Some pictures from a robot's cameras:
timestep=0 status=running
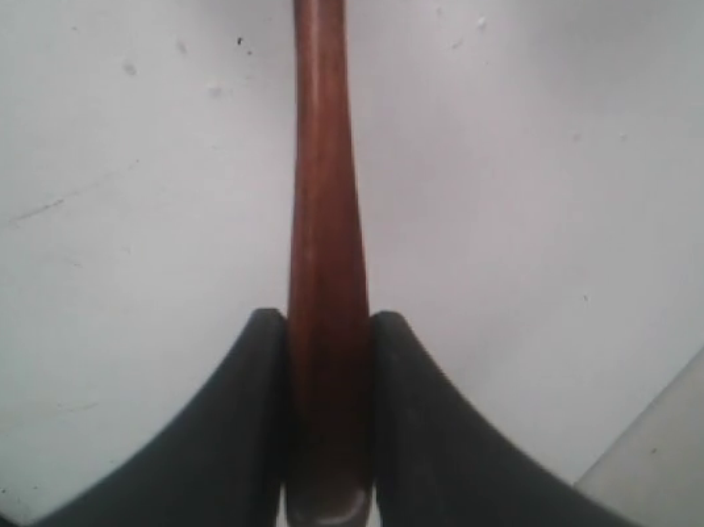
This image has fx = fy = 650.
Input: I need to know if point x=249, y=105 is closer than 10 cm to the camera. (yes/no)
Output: No
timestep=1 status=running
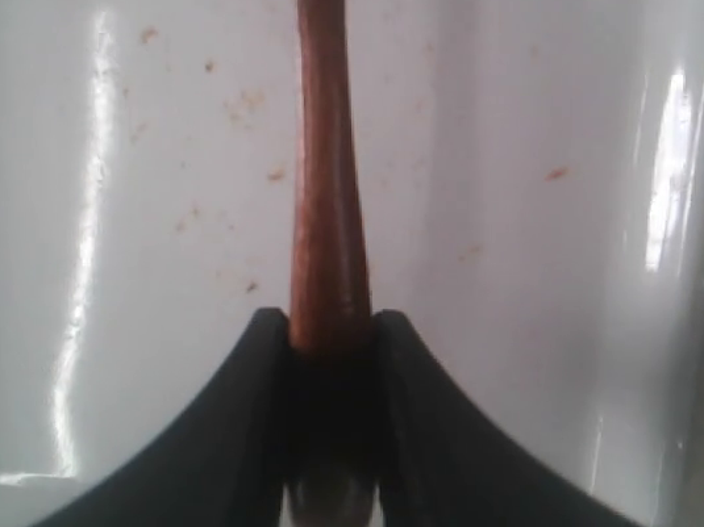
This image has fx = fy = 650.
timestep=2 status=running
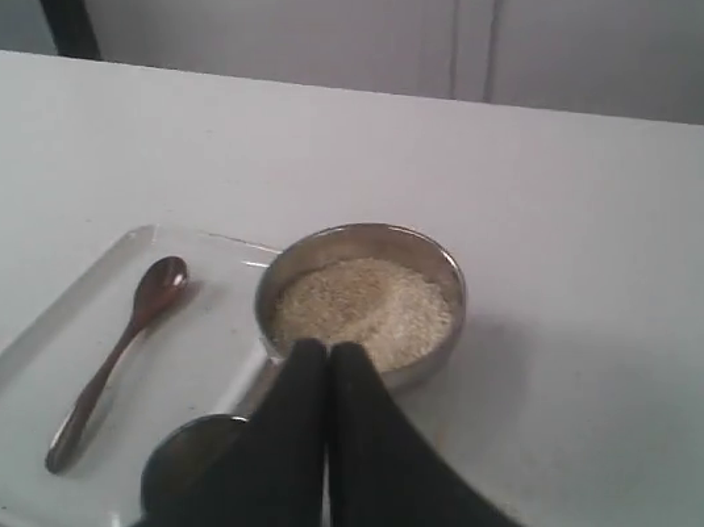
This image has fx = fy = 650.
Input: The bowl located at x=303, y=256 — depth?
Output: 45.7 cm
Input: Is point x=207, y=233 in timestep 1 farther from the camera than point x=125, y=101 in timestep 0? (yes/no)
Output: No
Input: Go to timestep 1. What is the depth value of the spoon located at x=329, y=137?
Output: 10.6 cm
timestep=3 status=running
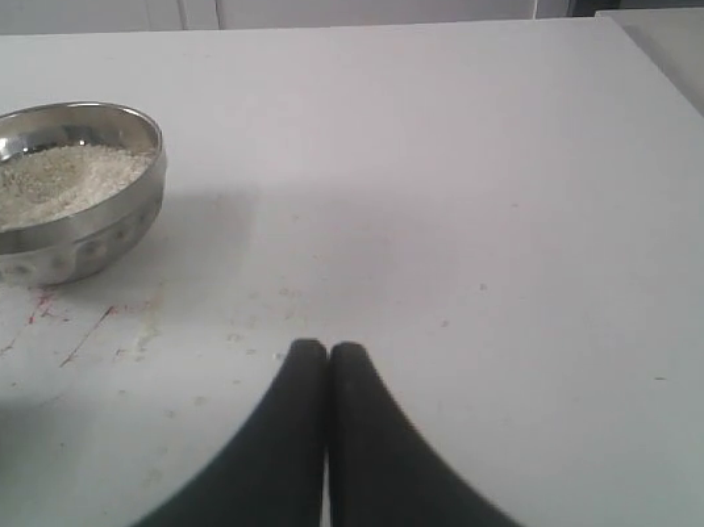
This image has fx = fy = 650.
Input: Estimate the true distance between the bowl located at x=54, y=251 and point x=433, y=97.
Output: 37.0 cm
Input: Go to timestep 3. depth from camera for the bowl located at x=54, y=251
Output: 33.7 cm
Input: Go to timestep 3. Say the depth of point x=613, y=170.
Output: 48.5 cm
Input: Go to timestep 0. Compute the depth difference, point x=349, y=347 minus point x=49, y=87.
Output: -11.7 cm
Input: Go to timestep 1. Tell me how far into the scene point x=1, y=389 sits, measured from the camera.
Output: 15.6 cm
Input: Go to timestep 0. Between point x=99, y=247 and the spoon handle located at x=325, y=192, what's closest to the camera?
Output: The spoon handle located at x=325, y=192
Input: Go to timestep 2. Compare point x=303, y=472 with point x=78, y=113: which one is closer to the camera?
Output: Point x=303, y=472
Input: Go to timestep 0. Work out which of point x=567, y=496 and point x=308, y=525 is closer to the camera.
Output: Point x=567, y=496
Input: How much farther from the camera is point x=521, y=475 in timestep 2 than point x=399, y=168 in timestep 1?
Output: 25.9 cm
